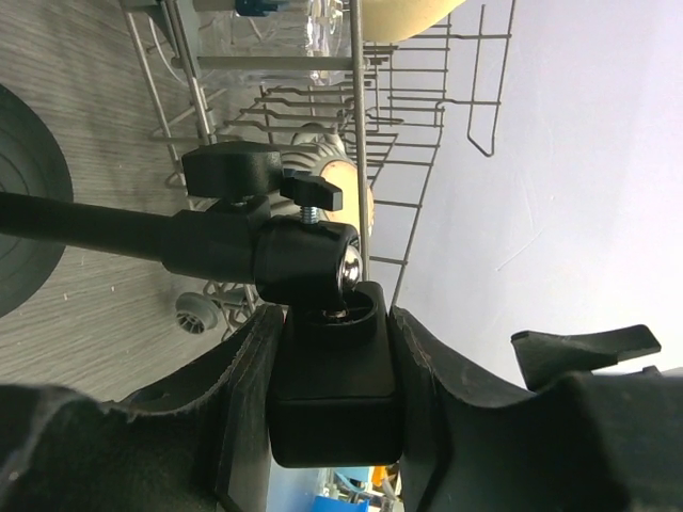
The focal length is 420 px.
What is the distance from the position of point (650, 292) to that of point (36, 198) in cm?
91.1

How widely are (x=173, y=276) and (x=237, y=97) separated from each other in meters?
0.17

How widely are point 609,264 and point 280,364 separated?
0.83 meters

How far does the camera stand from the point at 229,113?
14.17 inches

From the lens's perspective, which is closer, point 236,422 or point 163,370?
point 236,422

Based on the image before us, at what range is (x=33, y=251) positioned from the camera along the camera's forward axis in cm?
19.5

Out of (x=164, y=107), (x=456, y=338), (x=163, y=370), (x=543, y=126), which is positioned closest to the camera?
(x=164, y=107)

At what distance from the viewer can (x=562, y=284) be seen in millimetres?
793

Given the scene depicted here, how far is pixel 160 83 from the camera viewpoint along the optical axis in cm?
26.7

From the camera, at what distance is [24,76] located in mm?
196

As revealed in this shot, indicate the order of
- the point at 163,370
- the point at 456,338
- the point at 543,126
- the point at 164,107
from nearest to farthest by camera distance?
the point at 164,107 < the point at 163,370 < the point at 543,126 < the point at 456,338

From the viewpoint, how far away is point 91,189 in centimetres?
24.1

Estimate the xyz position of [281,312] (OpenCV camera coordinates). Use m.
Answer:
(-0.019, 0.017, 0.132)

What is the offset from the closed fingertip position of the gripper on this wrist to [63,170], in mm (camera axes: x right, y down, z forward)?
(-133, -61, 54)

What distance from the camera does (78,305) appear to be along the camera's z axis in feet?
0.80

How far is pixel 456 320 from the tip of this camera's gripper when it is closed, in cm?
74.8

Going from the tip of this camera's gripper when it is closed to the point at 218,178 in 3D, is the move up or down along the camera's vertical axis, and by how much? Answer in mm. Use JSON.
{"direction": "up", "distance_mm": 40}

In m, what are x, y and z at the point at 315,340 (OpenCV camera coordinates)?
(-0.008, 0.023, 0.120)

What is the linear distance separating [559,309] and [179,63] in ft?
2.64

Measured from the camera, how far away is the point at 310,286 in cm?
11.6

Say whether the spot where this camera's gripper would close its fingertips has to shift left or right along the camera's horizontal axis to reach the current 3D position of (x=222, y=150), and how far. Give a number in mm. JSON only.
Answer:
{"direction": "left", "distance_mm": 29}

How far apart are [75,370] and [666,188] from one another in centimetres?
89.6

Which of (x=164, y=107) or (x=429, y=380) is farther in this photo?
(x=164, y=107)

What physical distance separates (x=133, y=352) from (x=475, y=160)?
69.8cm

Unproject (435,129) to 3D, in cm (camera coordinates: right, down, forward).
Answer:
(18.2, -25.1, 81.6)

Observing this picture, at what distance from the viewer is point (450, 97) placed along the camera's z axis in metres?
0.80

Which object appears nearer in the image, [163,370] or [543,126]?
[163,370]
